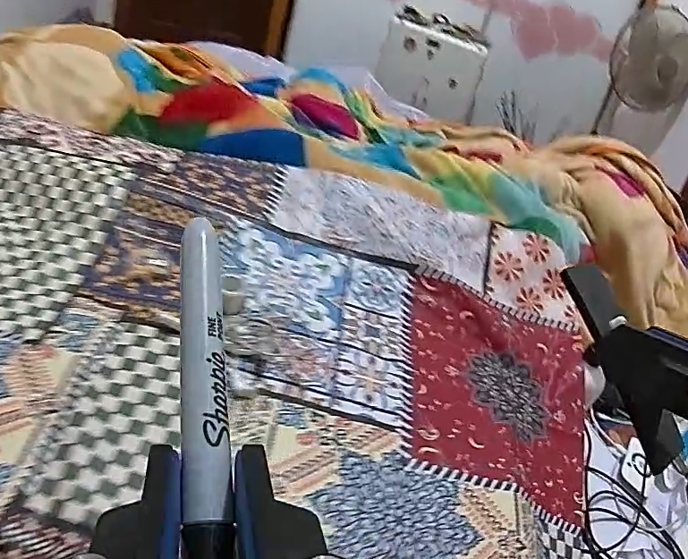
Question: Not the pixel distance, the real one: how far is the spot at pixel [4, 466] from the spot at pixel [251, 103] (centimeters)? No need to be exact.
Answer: 61 cm

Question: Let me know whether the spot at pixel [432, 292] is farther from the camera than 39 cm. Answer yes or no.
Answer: yes

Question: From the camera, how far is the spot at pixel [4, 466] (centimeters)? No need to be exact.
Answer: 31 cm

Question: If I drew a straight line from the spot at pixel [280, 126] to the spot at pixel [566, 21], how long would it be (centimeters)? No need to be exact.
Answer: 195 cm

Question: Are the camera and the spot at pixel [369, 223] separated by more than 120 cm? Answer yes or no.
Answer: no

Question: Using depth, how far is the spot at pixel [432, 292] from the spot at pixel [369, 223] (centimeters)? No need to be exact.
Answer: 11 cm

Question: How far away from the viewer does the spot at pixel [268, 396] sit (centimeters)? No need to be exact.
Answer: 44 cm

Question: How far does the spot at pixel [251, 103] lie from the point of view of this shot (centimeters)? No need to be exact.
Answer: 77 cm

